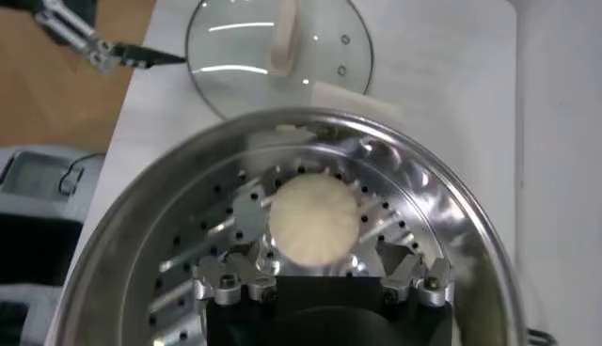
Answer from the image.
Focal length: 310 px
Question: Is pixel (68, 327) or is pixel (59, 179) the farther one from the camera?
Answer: Pixel (59, 179)

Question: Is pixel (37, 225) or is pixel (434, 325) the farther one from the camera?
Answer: Pixel (37, 225)

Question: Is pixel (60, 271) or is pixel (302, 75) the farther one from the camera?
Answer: Pixel (60, 271)

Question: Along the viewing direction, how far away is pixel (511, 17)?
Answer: 53.7 cm

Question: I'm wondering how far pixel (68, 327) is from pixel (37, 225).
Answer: 78.5 cm

